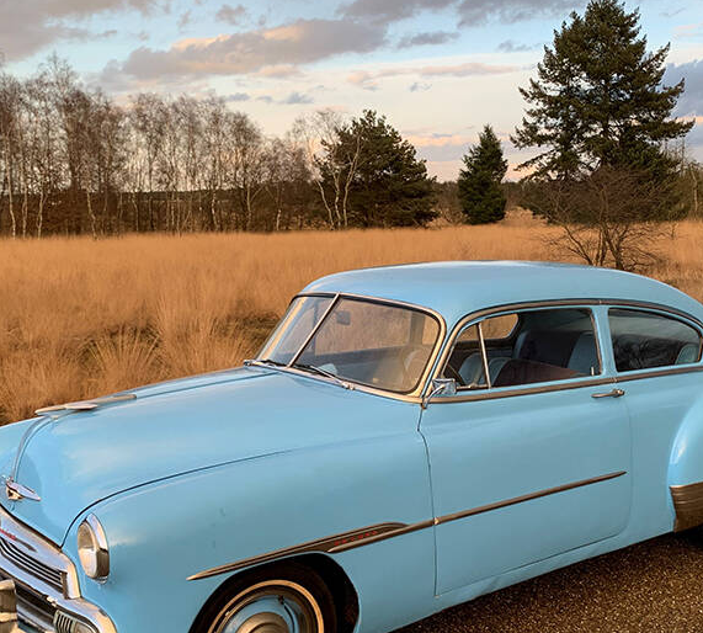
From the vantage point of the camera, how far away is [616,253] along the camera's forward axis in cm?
1488

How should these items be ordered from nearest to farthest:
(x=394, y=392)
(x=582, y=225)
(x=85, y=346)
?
(x=394, y=392) → (x=85, y=346) → (x=582, y=225)

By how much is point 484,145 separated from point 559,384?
43.2 metres

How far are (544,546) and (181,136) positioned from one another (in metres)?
45.9

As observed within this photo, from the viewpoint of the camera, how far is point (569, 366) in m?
3.53

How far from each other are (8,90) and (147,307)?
3234cm

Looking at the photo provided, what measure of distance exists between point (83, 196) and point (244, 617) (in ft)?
134

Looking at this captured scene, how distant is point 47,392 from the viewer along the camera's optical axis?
6.79 metres

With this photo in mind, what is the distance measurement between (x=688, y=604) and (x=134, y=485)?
2.53 metres

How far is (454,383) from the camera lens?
2.98 metres

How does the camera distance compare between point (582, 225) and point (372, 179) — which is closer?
point (582, 225)

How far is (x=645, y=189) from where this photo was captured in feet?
57.2

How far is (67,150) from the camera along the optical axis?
129 feet

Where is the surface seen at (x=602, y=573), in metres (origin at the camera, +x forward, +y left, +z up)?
(3.67, -1.27, -1.30)

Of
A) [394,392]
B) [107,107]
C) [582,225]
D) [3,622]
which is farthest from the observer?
[107,107]

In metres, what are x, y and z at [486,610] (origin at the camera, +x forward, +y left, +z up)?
(3.35, -0.62, -1.34)

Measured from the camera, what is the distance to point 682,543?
13.1 ft

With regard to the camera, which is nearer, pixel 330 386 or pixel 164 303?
pixel 330 386

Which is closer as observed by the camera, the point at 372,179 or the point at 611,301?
the point at 611,301

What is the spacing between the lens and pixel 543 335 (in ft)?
12.2

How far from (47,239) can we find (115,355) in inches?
662

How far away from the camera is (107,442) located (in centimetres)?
272

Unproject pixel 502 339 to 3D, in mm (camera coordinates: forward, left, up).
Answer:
(3836, -794, -119)
